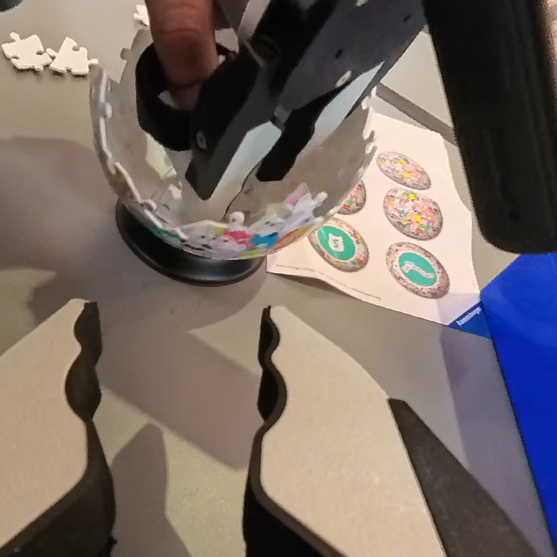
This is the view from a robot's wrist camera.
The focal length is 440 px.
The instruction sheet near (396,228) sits 33.6 centimeters from the camera.
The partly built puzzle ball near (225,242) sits 19.1 centimeters from the camera.
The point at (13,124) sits 25.1 centimeters from the camera.
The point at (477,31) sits 11.6 centimeters from the camera.
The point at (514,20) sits 11.0 centimeters from the camera.
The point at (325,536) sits 6.3 centimeters from the camera.
